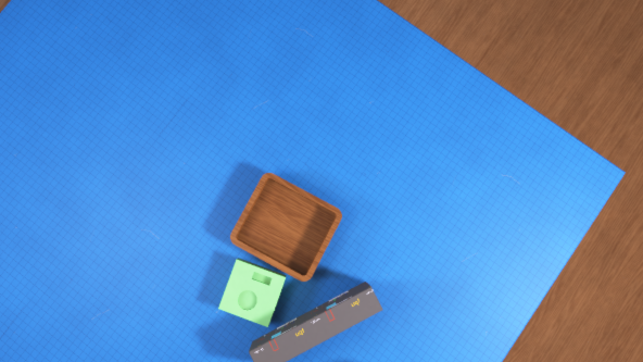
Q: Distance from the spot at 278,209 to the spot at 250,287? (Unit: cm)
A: 10.4
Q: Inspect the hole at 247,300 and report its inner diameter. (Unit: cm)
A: 2.4
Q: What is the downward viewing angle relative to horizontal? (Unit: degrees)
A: 85
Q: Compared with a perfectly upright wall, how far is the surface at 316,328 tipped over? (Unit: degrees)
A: 90
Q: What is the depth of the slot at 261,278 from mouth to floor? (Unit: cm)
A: 0.7
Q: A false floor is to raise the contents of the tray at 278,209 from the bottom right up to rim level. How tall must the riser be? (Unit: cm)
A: 2.2
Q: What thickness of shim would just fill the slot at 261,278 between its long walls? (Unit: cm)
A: 1.0
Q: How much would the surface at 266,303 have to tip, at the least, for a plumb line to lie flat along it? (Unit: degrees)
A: 90
